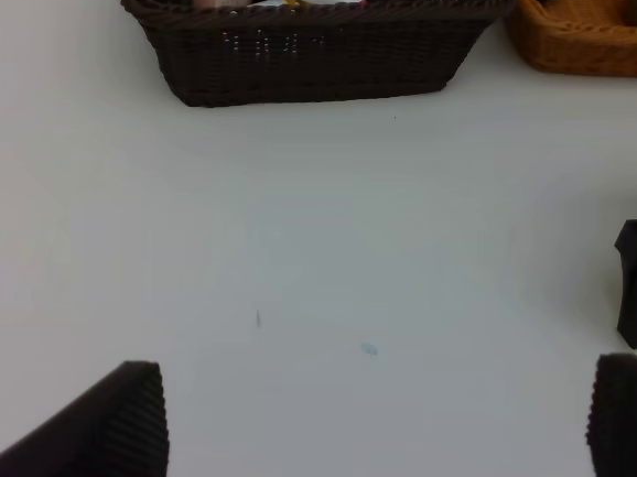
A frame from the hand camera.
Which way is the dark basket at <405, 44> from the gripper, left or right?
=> right
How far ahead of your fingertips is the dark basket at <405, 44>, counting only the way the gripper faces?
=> about 0.430 meters
